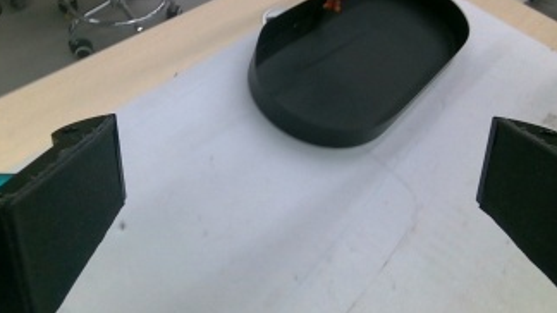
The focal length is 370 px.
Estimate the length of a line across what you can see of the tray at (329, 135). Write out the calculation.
Actual size ≈ 15.6 cm
Edge pixels: (302, 4), (407, 105)
Size in pixels = sqrt((407 - 302)^2 + (105 - 4)^2) = 146 px
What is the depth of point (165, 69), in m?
0.378
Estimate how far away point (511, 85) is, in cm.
42.1
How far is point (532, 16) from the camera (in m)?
0.556
